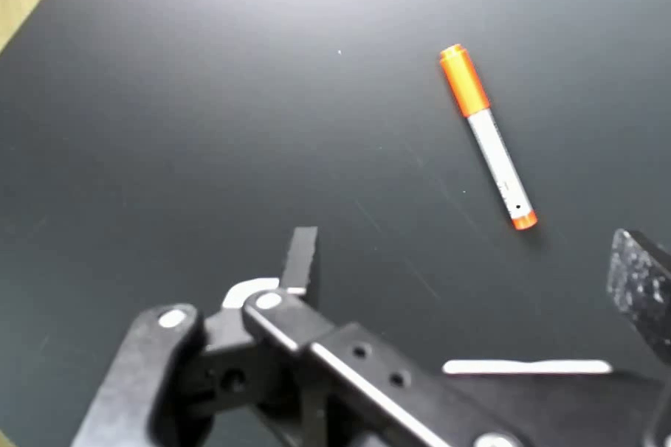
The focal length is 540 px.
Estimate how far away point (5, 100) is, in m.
0.454
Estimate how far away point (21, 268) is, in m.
0.481
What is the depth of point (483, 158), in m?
0.402
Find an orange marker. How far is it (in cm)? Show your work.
Position in the image: (499, 159)
Endpoints: (449, 47), (527, 229)
Size in pixels = sqrt((527 - 449)^2 + (229 - 47)^2) = 198 px
Actual size: about 14.1 cm
Depth = focal length * actual size / size in pixels = 540 * 14.1 / 198 = 38.5 cm
